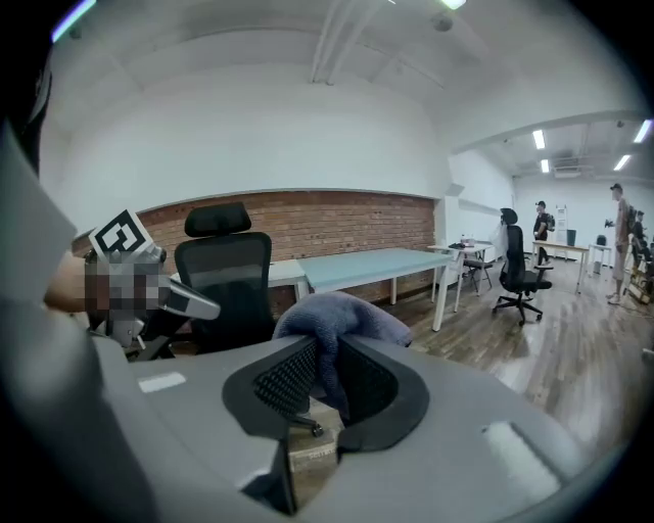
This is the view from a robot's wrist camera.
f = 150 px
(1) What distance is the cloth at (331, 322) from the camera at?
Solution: ~10.2 centimetres
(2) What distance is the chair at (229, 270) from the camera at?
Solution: ~68.3 centimetres
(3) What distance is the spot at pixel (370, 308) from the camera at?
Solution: ~11.2 centimetres
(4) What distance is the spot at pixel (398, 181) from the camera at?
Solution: ~159.0 centimetres
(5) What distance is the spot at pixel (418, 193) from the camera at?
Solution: ~170.3 centimetres
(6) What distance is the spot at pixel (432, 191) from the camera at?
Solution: ~177.1 centimetres
